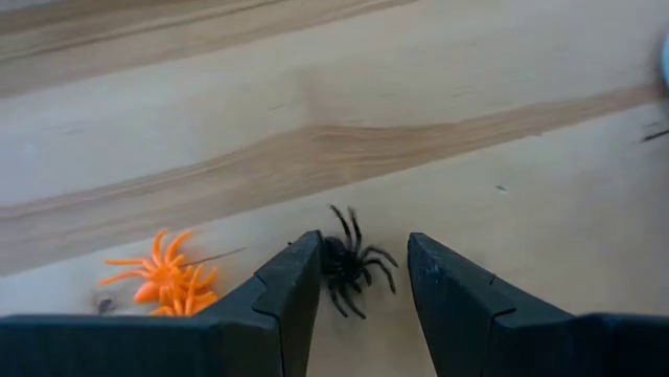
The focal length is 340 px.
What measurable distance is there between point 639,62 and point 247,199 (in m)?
0.14

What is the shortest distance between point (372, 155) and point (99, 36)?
9.8 cm

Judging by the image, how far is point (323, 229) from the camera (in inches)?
4.24

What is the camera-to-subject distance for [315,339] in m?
0.10

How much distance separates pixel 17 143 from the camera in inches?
4.16

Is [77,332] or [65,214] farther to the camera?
[65,214]

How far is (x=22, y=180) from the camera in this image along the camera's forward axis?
105 millimetres

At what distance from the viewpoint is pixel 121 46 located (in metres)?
0.11

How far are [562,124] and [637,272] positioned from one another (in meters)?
0.06

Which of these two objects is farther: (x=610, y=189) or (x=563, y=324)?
(x=610, y=189)

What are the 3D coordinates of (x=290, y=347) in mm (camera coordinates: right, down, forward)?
(-9, 30, 65)

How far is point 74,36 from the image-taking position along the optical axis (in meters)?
0.11

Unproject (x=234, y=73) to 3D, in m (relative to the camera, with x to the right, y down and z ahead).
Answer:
(-0.034, -0.039, 0.111)

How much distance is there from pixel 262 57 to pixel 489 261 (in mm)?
100

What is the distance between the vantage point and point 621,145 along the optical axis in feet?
0.38

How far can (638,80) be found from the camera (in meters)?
0.12

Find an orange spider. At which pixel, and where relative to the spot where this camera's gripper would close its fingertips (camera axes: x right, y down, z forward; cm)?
(168, 276), offset (-6.1, 0.7, -0.8)

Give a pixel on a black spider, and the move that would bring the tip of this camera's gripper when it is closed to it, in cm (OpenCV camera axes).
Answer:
(355, 266), offset (-0.4, 0.4, -0.3)
